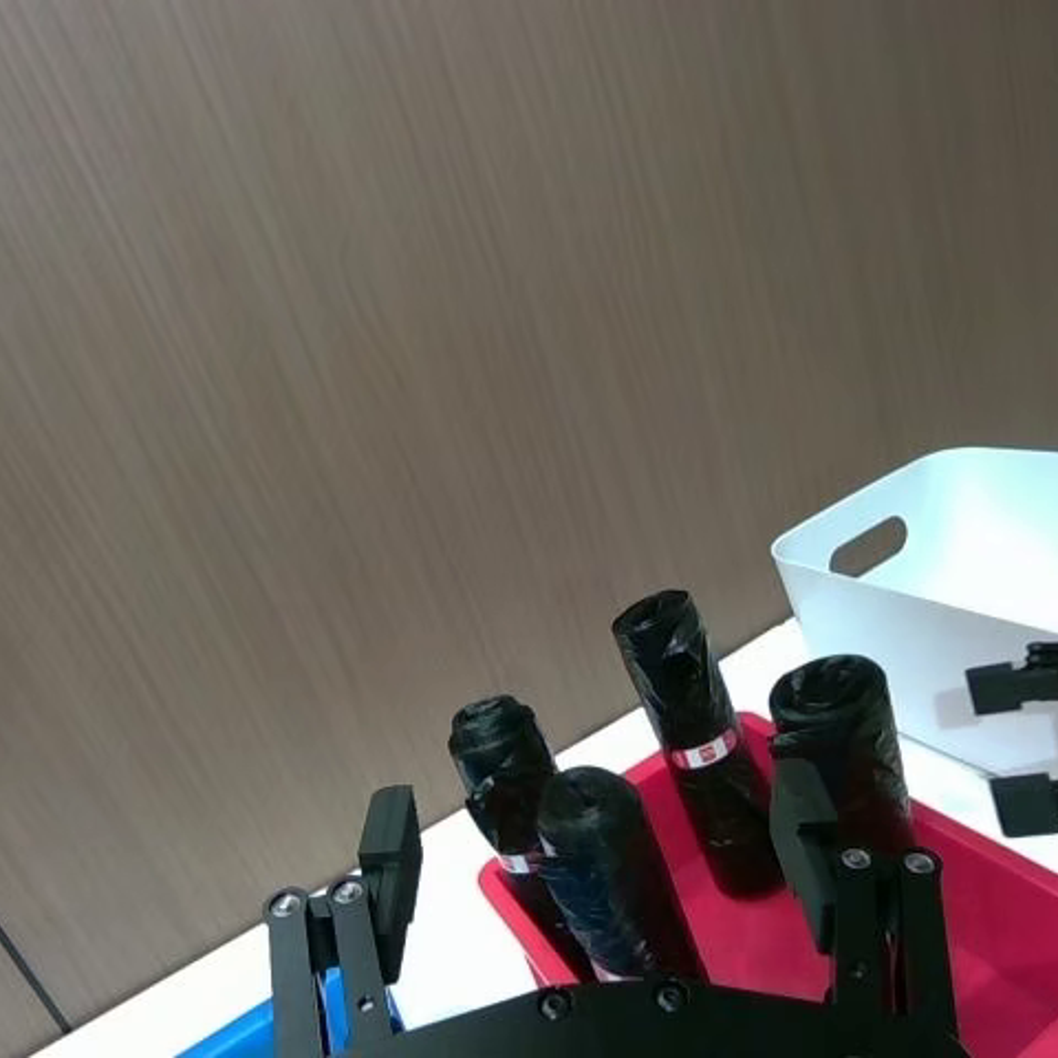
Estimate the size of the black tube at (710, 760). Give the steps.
True span ≈ 16.1 cm
Endpoints: (646, 600), (763, 892)
Span in the image = √((763 - 646)² + (892 - 600)²) = 315 px
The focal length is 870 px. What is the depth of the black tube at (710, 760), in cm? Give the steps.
Distance = focal length · true span / span in the image = 870 · 16.1 / 315 = 44.5 cm
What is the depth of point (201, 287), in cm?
48.2
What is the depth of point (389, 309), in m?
0.53
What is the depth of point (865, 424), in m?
0.71
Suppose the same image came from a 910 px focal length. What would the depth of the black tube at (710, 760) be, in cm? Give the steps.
Distance = focal length · true span / span in the image = 910 · 16.1 / 315 = 46.5 cm
